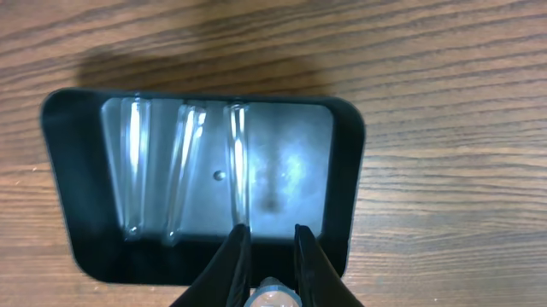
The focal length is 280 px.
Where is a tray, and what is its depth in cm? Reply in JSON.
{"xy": [346, 171], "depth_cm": 18.4}
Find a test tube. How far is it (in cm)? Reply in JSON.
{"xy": [239, 162], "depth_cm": 20.6}
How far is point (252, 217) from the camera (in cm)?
22.0
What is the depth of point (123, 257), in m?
0.212
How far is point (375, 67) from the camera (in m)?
0.186
